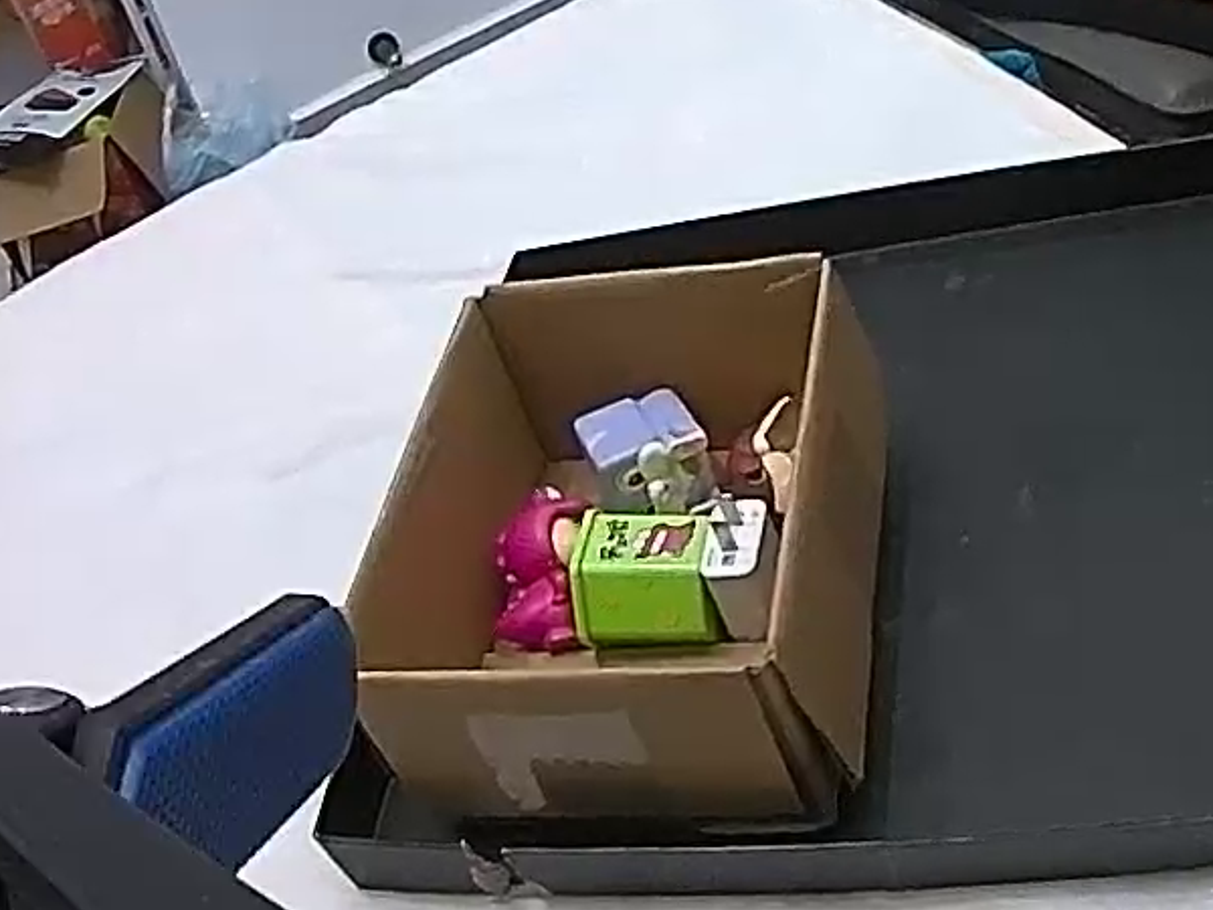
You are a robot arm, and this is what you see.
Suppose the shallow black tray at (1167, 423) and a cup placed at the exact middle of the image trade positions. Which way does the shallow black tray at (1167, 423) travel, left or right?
Left
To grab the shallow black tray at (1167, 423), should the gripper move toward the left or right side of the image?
Right
